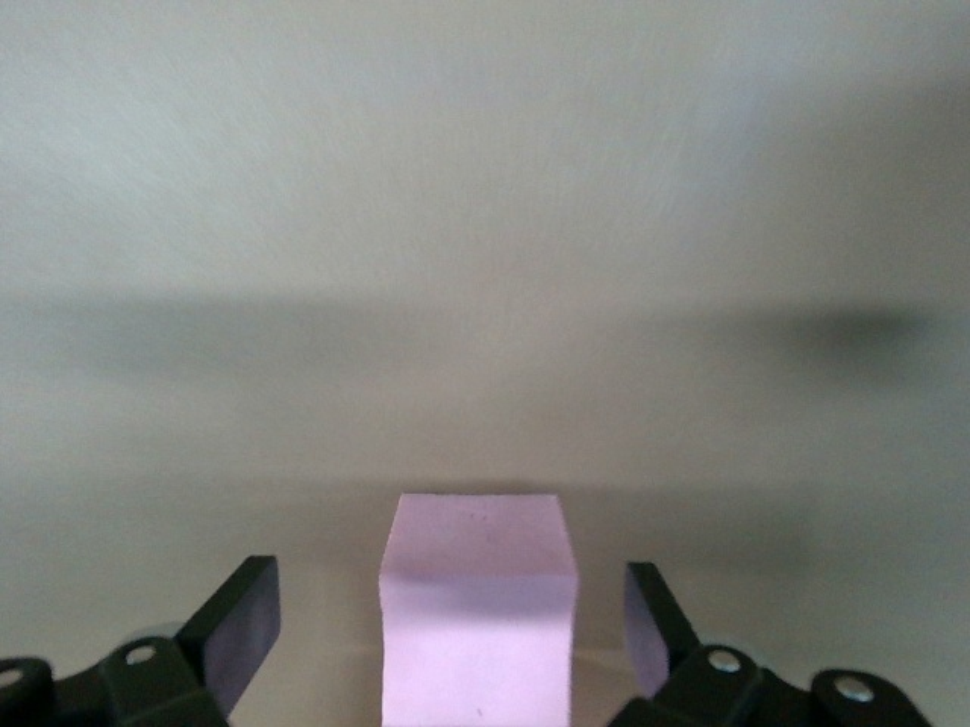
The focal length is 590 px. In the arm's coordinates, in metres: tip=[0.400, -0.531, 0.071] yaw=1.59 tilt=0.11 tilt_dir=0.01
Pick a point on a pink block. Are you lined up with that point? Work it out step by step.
Pink block: pixel (479, 582)
Where the gripper would land: (460, 523)
Error right in the picture ≈ 0.007 m
Error up in the picture ≈ -0.008 m
Picture right, in the arm's axes = (cos(yaw), sin(yaw)) = (cos(1.59), sin(1.59)) = (-0.019, 1.000)
Picture up, in the arm's axes = (-sin(yaw), cos(yaw)) = (-1.000, -0.019)
Move = error right · picture right + error up · picture up = 0.007 · (-0.019, 1.000) + (-0.008) · (-1.000, -0.019) = (0.008, 0.007) m
Target = tip + move = (0.400, -0.531) + (0.008, 0.007) = (0.408, -0.524) m
Distance to move = √(0.008² + 0.007²) = 0.011 m
Lined up (within 0.02 m)? 0.011 < 0.02, so yes
